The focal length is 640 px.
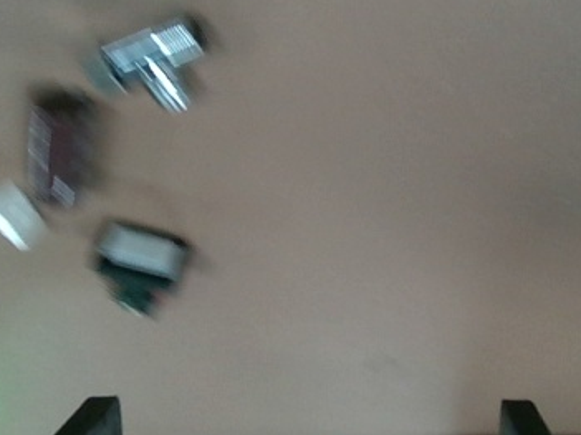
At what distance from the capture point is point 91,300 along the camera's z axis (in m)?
0.446

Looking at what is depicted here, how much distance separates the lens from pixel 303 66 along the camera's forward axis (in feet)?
1.061

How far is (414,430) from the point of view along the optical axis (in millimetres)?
502

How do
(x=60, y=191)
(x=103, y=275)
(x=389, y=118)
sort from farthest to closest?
(x=103, y=275), (x=60, y=191), (x=389, y=118)

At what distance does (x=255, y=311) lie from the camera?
0.437 m

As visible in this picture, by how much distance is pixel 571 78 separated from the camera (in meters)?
0.310

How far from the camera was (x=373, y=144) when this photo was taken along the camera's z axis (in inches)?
13.67

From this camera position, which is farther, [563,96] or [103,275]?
[103,275]

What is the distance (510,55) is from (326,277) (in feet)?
0.587

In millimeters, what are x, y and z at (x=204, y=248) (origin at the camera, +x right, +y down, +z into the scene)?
(-52, 19, 407)

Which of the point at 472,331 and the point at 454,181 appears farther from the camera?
the point at 472,331

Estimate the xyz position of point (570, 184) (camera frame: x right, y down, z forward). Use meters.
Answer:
(0.158, -0.019, 0.348)

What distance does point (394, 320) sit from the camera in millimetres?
429

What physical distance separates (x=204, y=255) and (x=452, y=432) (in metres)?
0.248

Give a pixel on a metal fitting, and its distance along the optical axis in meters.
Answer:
(158, 62), 0.314 meters

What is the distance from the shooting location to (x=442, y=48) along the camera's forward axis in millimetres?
309

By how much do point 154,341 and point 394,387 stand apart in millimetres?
176

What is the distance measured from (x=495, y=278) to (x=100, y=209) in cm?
24.7
